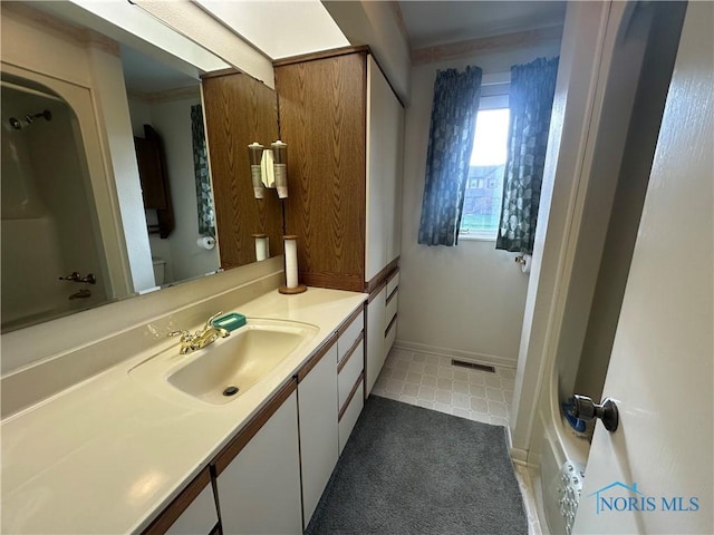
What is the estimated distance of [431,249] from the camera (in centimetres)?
244

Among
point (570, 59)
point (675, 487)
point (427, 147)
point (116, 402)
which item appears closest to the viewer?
point (675, 487)

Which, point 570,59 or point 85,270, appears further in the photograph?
point 570,59

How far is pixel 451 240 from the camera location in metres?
2.26

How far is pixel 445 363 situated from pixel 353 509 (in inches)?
57.1

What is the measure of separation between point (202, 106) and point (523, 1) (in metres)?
1.92

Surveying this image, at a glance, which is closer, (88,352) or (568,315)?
(88,352)

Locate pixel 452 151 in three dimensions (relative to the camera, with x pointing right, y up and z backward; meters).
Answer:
(0.72, 0.88, -2.12)

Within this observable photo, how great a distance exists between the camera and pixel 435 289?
2.49 meters

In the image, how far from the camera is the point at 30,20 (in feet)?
2.37

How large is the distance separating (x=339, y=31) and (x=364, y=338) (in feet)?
5.54

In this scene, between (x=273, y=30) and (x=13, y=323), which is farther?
(x=273, y=30)

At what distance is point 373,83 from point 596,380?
186 cm

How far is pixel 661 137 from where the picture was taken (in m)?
0.52

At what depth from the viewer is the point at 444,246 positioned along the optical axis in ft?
7.87

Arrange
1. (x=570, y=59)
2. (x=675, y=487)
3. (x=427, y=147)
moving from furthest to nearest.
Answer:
(x=427, y=147), (x=570, y=59), (x=675, y=487)

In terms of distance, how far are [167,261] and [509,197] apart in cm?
214

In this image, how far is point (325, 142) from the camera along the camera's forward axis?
1587mm

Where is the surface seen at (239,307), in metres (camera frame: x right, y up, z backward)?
(-0.61, -0.20, -1.44)

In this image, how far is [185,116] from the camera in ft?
3.92

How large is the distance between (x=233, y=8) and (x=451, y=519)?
261cm

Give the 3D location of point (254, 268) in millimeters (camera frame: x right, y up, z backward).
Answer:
(-589, -3, -1612)

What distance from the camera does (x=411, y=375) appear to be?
2.31 m
